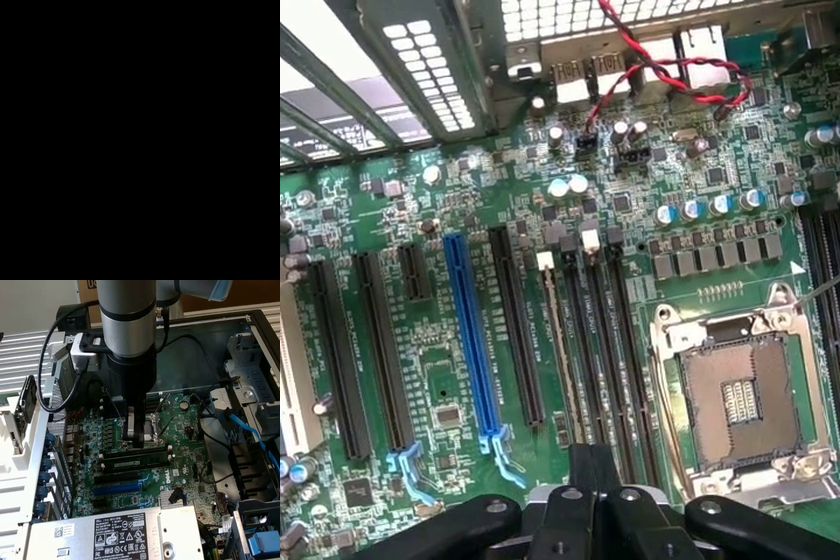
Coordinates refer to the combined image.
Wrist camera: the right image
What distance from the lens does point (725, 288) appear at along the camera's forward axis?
216mm

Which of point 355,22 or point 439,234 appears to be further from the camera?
point 439,234

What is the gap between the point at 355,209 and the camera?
0.211 metres

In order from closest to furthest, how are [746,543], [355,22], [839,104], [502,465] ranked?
[746,543] < [355,22] < [502,465] < [839,104]

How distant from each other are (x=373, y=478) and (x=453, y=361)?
6.6 centimetres

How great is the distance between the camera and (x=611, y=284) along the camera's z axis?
0.701 feet

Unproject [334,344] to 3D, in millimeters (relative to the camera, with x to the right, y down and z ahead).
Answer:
(-100, 29, 202)

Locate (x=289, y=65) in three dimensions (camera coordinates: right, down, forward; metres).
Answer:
(-0.075, -0.060, 0.126)

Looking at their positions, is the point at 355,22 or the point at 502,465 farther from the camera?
the point at 502,465

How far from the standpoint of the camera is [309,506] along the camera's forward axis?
0.209 metres

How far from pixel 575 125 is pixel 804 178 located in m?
0.111

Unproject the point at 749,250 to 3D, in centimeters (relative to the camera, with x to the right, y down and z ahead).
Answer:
(8.7, -1.4, 21.0)

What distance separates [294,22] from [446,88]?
53 millimetres

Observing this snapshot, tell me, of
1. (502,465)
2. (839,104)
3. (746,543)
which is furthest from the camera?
(839,104)

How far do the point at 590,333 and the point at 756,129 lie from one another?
12.3 centimetres

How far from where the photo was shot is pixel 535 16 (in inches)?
6.35

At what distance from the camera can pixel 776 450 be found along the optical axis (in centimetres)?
21.4

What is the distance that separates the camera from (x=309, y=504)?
209mm

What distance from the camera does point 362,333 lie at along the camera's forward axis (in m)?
0.210

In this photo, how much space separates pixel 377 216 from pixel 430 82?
0.269 feet

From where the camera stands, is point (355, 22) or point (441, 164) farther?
point (441, 164)

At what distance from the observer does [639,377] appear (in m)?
0.210

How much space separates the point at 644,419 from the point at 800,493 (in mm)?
77
